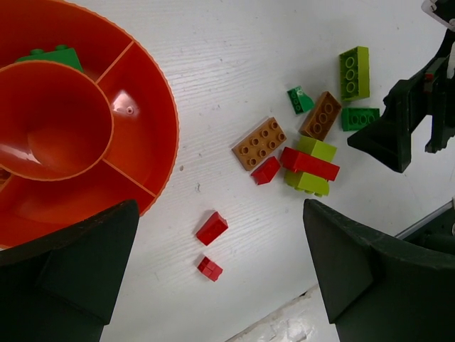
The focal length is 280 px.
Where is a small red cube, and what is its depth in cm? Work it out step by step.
Position in the image: (209, 268)
Edge pixels: (200, 262), (219, 276)
Span in pixels = sqrt((219 - 200)^2 + (276 - 262)^2) = 24 px
Physical span: about 2.4 cm
Distance from the camera = focal length * physical span / span in pixels = 280 * 2.4 / 24 = 28.0 cm
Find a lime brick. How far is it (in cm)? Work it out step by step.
Position in the image: (354, 60)
Edge pixels: (353, 49), (355, 100)
Span in pixels = sqrt((355 - 353)^2 + (100 - 49)^2) = 51 px
Physical span: about 6.5 cm
Distance from the camera = focal length * physical span / span in pixels = 280 * 6.5 / 51 = 35.7 cm
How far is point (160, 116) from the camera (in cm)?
22.1
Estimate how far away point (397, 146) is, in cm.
29.3
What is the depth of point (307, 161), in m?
0.31
